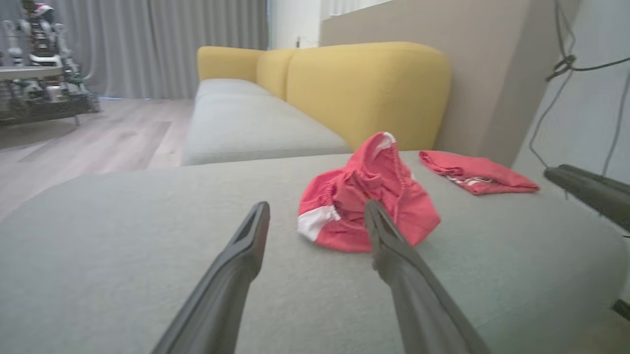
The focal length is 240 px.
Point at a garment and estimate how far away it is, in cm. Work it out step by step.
Pixel: (375, 175)
Endpoints: (311, 239), (413, 179)
Size in the image = √((413 - 311)² + (239 - 179)²) = 118 px
True size ≈ 15.5 cm
Depth = focal length × true size / size in the image = 240 × 15.5 / 118 = 31.5 cm
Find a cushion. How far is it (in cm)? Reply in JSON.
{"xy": [112, 242], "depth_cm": 28.7}
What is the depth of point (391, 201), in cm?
31.1
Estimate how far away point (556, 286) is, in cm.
30.3
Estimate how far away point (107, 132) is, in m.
1.766
